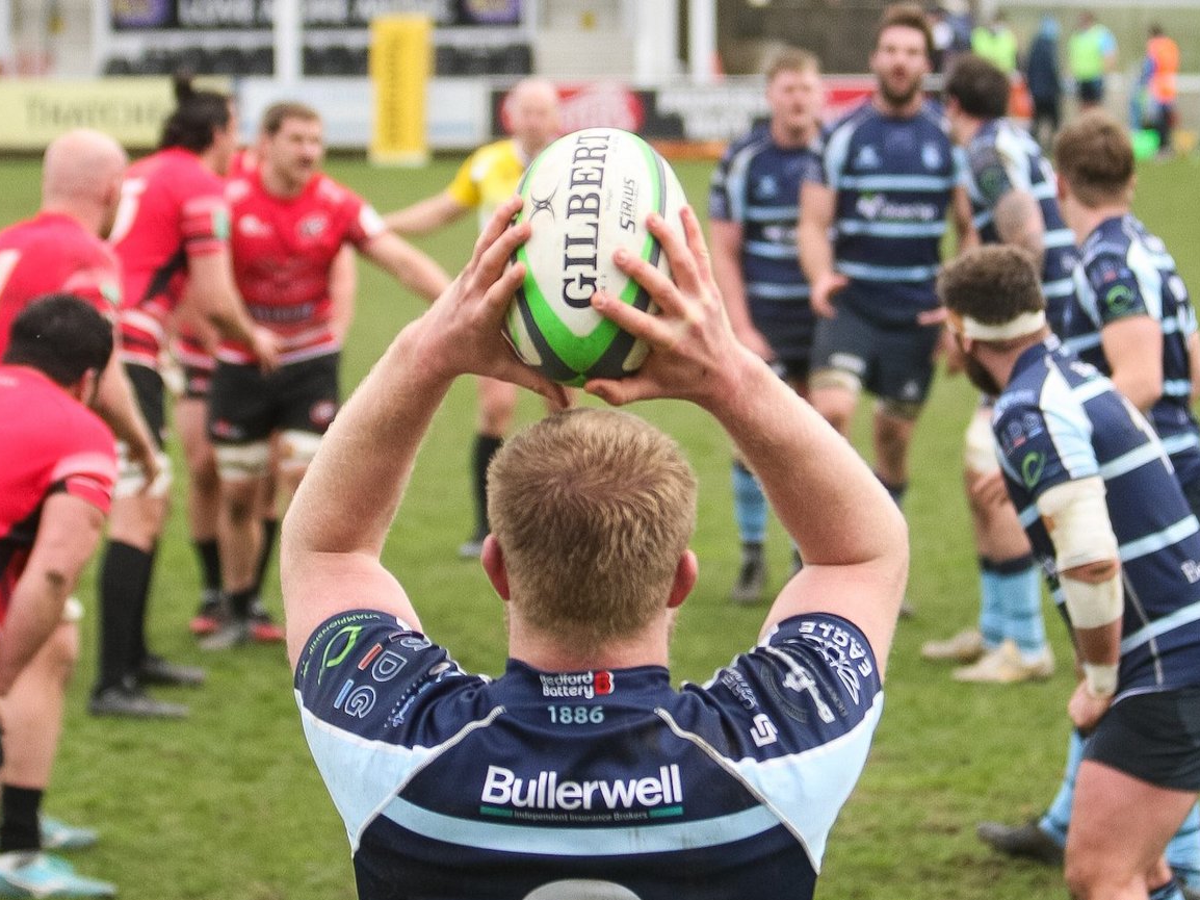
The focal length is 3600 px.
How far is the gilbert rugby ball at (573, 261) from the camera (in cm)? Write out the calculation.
Edges: (604, 128), (581, 387)
Physical size ≈ 36.3 cm
Size in the image = √((604 − 581)² + (387 − 128)²) = 260 px
Depth = focal length × physical size / size in the image = 3600 × 36.3 / 260 = 502.6 cm
